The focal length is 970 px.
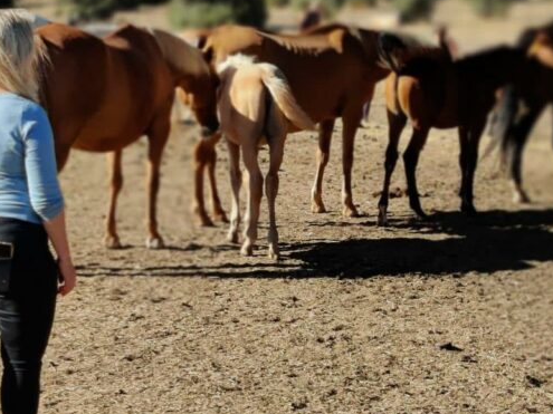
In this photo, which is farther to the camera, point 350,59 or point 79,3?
point 79,3

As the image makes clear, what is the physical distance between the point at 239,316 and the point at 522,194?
2841 mm

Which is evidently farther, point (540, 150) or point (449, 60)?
point (449, 60)

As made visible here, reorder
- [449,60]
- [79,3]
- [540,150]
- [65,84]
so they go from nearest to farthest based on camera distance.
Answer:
[540,150], [449,60], [65,84], [79,3]

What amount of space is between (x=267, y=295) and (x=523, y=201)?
2.87 meters

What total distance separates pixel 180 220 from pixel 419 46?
3.50 meters

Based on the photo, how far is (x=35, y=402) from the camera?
438 cm

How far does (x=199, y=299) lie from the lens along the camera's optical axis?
6.66 m

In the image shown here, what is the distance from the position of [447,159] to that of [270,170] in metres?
1.70

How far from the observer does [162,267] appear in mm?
7140

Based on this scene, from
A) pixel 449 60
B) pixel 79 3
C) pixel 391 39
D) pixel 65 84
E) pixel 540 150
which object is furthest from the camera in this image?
pixel 79 3

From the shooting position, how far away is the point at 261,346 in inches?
243

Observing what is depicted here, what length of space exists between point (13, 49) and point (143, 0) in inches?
392

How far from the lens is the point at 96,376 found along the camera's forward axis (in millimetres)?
5686

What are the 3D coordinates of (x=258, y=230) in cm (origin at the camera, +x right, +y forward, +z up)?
(-13, 706, -17)

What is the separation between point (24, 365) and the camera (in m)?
4.29

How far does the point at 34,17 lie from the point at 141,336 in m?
2.06

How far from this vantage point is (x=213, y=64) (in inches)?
289

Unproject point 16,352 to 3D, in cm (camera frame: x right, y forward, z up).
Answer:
(-113, 423, -63)

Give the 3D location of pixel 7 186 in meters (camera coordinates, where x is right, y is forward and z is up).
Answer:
(-1.13, 4.10, 0.08)

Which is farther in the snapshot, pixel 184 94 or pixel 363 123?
pixel 184 94

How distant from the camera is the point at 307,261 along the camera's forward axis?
677 centimetres

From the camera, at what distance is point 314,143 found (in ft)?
22.0
